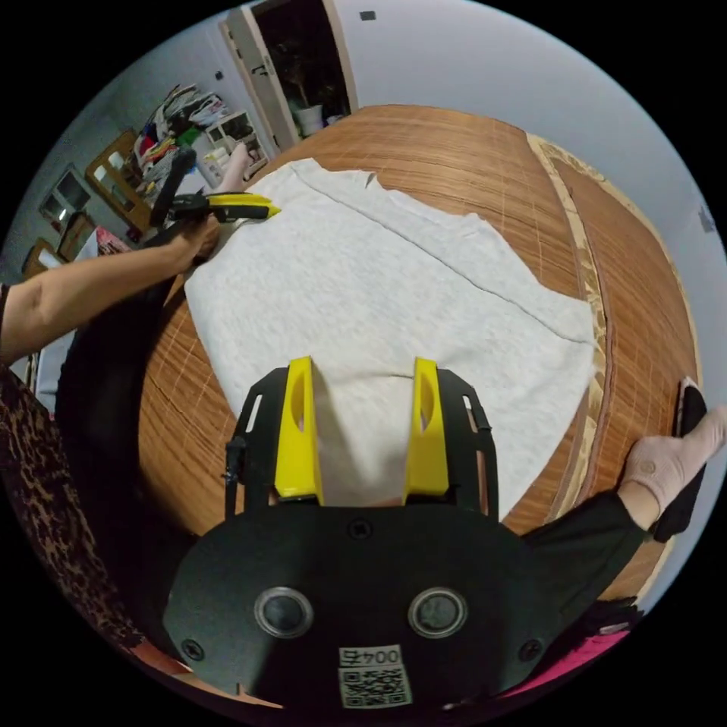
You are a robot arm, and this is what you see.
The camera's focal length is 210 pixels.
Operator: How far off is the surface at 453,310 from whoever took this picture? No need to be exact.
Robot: 25 cm.
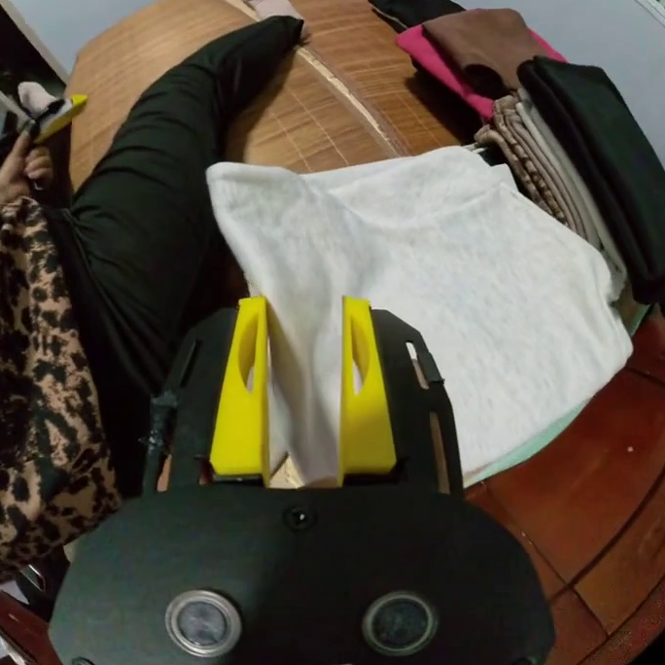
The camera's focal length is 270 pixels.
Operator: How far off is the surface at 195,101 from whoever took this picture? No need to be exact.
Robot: 30 cm.
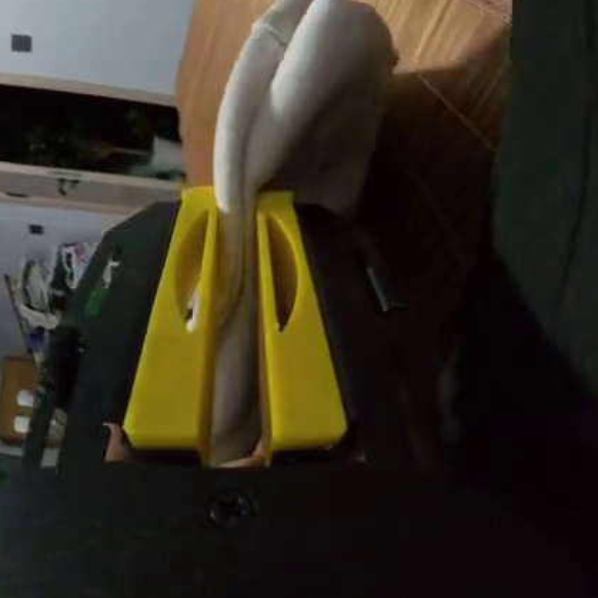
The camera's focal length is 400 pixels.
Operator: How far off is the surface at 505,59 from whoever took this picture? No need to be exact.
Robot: 27 cm.
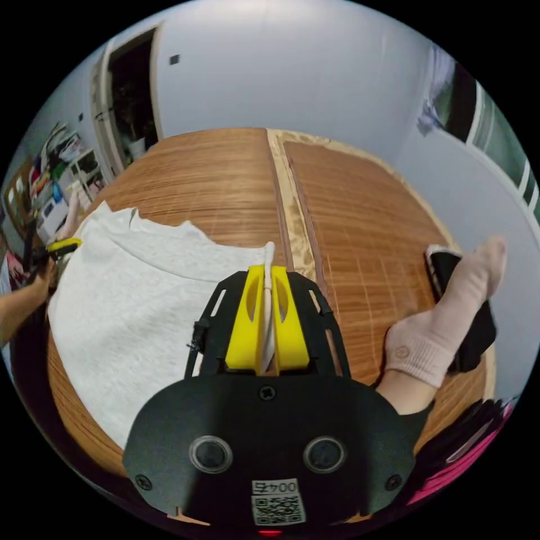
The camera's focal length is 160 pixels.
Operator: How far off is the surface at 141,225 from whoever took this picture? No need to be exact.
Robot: 36 cm.
